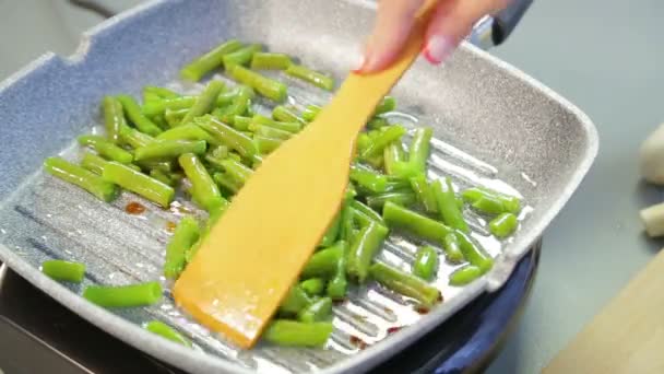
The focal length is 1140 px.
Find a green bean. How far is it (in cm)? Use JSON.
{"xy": [123, 294], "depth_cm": 54.3}
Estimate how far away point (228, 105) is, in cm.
66.9
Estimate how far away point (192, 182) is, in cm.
60.7
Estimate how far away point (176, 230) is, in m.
0.580
